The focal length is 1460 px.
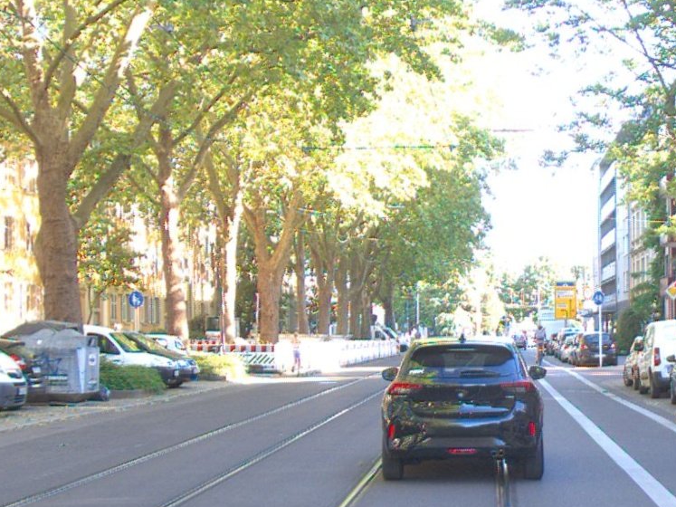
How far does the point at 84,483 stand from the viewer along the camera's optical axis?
51.6 feet

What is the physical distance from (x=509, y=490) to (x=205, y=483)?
3.17 metres

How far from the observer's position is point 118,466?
1758 centimetres

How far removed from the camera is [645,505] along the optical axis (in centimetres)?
1269

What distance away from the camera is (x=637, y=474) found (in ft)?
50.3

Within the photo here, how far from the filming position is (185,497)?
14.1m

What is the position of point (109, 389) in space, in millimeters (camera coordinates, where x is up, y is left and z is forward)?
(-3120, 5420, 35824)

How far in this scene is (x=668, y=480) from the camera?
588 inches

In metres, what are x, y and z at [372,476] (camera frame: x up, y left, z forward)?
(-2.25, -0.36, 15.49)

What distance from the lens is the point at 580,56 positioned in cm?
4669

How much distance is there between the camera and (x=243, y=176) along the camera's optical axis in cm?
6054

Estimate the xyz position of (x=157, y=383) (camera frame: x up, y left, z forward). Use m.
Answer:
(-3.25, 4.64, 38.95)

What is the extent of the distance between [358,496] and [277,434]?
8391 millimetres

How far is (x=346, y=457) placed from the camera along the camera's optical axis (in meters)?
17.9

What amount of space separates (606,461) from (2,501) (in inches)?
272
